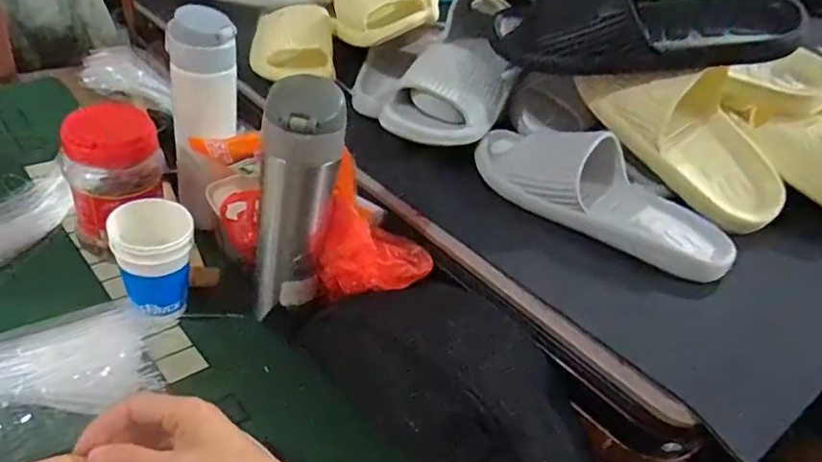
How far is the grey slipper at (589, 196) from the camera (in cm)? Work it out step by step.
Edges: (481, 140), (737, 253)
Physical size parallel to the image plane ≈ 26.8 cm
Apparent size = √((737 - 481)² + (253 - 140)²) = 280 px
Focal length ≈ 600 px
Distance = focal length × physical size / apparent size = 600 × 26.8 / 280 = 57.4 cm
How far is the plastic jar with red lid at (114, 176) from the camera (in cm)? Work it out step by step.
Edges: (106, 101), (106, 252)
Physical size parallel to the image plane ≈ 14.9 cm
Apparent size = 252 - 101 = 151 px
Distance = focal length × physical size / apparent size = 600 × 14.9 / 151 = 59.2 cm
